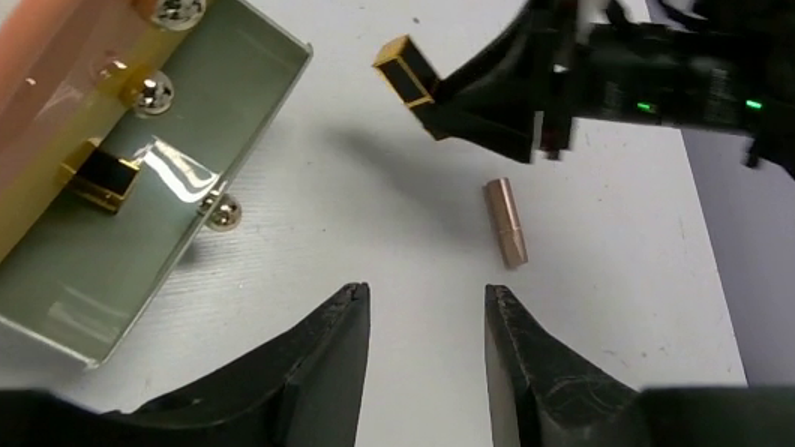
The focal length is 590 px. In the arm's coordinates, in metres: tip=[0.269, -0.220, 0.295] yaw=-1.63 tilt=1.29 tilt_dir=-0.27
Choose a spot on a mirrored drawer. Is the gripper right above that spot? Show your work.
Mirrored drawer: at (203, 150)
Going straight down, the gripper lands at: (172, 377)
Error right in the picture: about -0.021 m (measured in the arm's xy plane; from this camera angle, the point appears right of the landing spot)
Error up in the picture: about 0.113 m
Picture right, in the arm's axes = (cos(yaw), sin(yaw)) = (cos(-1.63), sin(-1.63)) = (-0.059, -0.998)
Picture up, in the arm's axes = (-sin(yaw), cos(yaw)) = (0.998, -0.059)
Move = error right * picture right + error up * picture up = -0.021 * (-0.059, -0.998) + 0.113 * (0.998, -0.059) = (0.114, 0.014) m
Target = tip + move = (0.269, -0.220) + (0.114, 0.014) = (0.383, -0.206) m
Length of the move = sqrt(0.114^2 + 0.014^2) = 0.115 m
Lined up (within 0.02 m)? 0.115 >= 0.02, so no
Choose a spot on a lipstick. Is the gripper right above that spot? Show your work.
Lipstick: at (405, 72)
Going straight down, the gripper lands at: (172, 377)
Error right in the picture: about 0.083 m
Error up in the picture: about 0.184 m
Picture right, in the arm's axes = (cos(yaw), sin(yaw)) = (cos(-1.63), sin(-1.63)) = (-0.059, -0.998)
Picture up, in the arm's axes = (-sin(yaw), cos(yaw)) = (0.998, -0.059)
Move = error right * picture right + error up * picture up = 0.083 * (-0.059, -0.998) + 0.184 * (0.998, -0.059) = (0.179, -0.094) m
Target = tip + move = (0.269, -0.220) + (0.179, -0.094) = (0.448, -0.314) m
Length of the move = sqrt(0.179^2 + (-0.094)^2) = 0.202 m
Lined up (within 0.02 m)? 0.202 >= 0.02, so no
